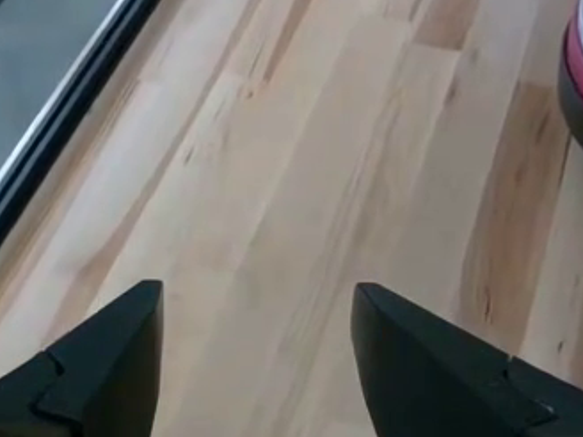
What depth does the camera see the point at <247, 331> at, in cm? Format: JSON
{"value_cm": 37.1}

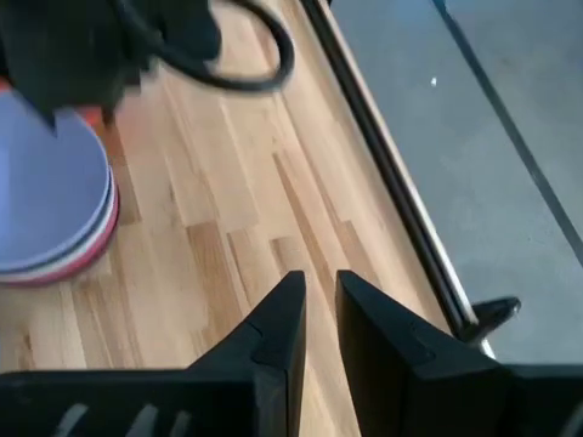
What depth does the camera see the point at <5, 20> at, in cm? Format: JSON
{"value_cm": 19.7}

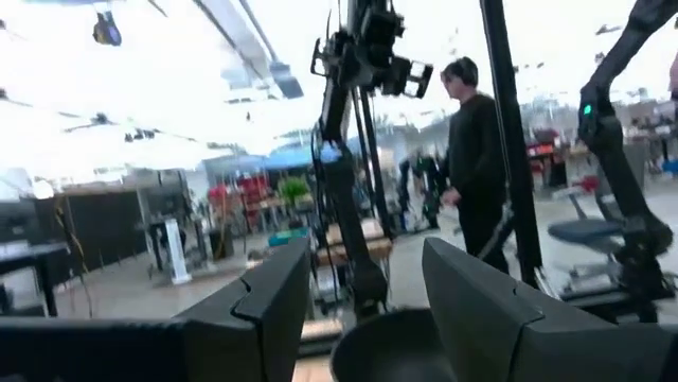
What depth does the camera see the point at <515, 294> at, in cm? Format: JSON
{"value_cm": 6.7}

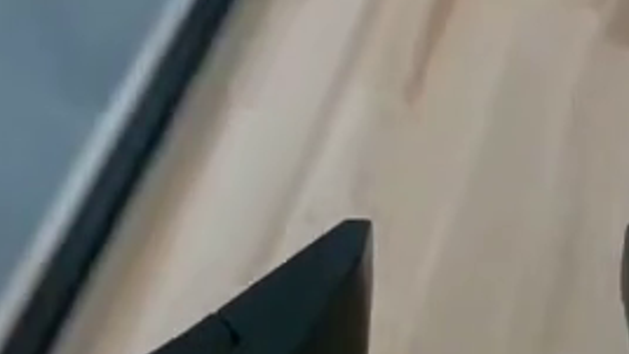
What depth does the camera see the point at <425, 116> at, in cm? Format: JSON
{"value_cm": 44.1}

